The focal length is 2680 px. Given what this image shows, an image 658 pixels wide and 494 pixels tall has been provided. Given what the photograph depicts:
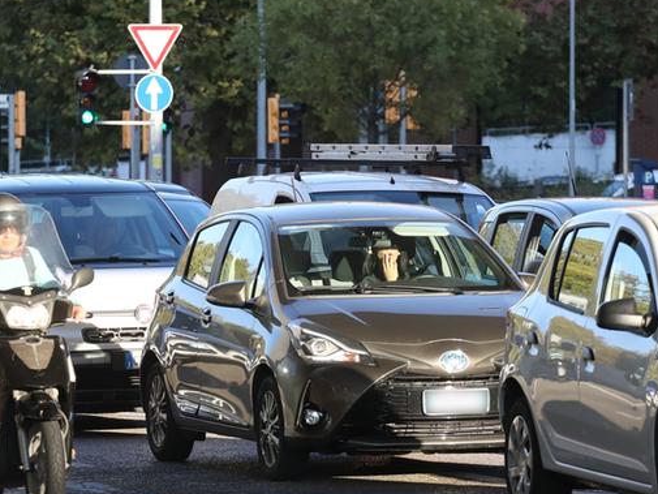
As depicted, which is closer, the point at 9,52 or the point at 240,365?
the point at 240,365

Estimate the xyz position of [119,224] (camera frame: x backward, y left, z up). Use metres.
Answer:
(-18.90, 1.48, 0.16)

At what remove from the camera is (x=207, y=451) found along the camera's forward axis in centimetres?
1699

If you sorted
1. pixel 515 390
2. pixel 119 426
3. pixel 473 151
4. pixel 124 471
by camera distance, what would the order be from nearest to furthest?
pixel 515 390 → pixel 124 471 → pixel 119 426 → pixel 473 151

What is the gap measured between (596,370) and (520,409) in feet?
3.49

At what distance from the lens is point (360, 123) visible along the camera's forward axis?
44.5 metres

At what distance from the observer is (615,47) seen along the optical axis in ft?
222

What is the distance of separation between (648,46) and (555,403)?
5584 centimetres

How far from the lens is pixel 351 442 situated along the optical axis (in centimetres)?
1415

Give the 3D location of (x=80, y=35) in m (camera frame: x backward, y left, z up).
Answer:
(-52.39, 4.87, 4.13)

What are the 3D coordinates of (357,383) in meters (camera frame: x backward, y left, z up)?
(-14.05, -0.15, -0.71)

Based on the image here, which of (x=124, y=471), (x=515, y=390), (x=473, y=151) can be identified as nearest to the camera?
(x=515, y=390)

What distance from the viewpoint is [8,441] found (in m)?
12.6

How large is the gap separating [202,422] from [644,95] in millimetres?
64930

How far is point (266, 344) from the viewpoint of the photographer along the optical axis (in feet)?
48.1

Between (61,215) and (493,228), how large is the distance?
3.08 m

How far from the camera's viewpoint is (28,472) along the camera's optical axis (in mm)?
12499

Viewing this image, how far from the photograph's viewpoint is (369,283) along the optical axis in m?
15.2

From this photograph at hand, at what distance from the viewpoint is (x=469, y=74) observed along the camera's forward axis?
43504 millimetres

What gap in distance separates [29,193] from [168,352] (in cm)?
295

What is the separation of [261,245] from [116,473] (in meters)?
1.55

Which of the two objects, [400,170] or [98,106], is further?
[98,106]

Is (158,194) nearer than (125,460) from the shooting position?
No
